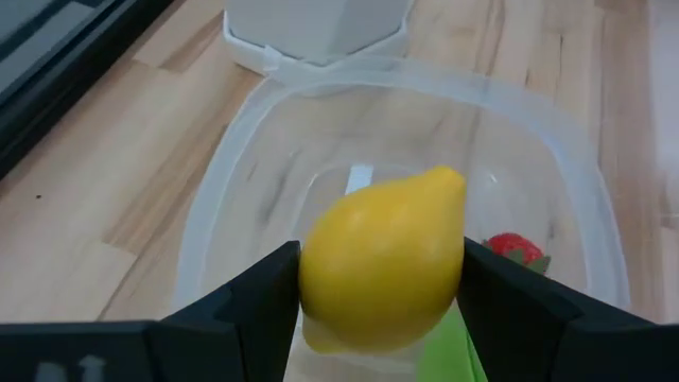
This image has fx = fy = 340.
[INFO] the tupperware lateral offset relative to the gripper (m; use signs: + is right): +0.10
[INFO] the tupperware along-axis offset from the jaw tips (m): 0.05
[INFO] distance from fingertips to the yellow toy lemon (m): 0.03
